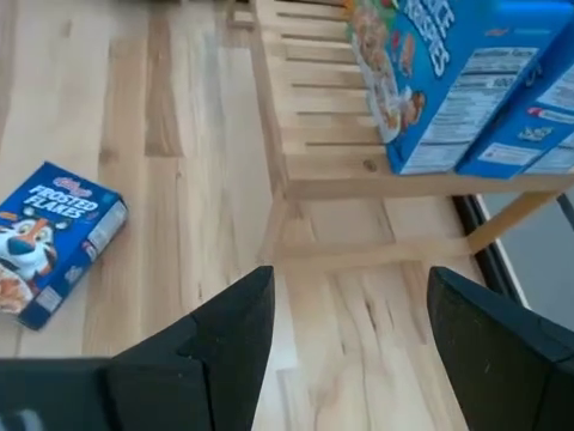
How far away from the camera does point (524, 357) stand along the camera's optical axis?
61mm

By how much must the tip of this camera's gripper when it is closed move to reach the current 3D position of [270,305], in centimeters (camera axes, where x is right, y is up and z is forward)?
(-2.3, -0.3, -1.3)

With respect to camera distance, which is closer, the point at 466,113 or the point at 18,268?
the point at 466,113

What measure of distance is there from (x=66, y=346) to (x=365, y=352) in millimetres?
255

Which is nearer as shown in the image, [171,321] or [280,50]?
[280,50]

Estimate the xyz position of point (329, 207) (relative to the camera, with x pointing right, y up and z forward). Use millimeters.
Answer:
(49, 9, 432)

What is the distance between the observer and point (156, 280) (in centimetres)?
36.0

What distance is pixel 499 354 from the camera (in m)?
0.068

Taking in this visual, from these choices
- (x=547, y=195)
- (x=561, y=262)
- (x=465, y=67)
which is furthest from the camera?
(x=561, y=262)

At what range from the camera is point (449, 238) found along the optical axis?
0.438m

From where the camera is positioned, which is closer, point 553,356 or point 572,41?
point 553,356

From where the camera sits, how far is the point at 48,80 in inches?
17.72

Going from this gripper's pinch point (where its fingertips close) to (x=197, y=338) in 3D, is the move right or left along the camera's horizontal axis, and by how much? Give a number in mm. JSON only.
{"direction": "left", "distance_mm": 34}

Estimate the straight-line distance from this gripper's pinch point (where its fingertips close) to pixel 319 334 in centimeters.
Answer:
26.9

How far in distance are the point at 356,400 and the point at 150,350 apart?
1.054ft

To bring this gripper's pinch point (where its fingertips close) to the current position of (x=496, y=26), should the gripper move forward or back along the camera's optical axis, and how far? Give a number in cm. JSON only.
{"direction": "forward", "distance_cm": 4.8}

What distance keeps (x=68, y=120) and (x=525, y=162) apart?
438 millimetres

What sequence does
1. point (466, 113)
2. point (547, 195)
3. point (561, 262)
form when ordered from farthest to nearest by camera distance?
point (561, 262)
point (547, 195)
point (466, 113)

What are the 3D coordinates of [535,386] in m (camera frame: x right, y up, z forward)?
(0.040, -0.028, 0.059)

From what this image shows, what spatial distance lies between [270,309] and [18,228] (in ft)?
1.007

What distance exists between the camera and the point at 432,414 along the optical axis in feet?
1.116

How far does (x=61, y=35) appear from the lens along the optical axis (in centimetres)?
48.8

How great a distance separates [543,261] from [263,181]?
1.540 meters

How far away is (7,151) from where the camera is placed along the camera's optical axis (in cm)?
39.9

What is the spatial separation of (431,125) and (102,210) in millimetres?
274

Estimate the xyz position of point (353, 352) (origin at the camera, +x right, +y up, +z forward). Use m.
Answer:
(0.063, -0.128, 0.357)

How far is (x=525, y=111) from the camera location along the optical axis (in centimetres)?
20.5
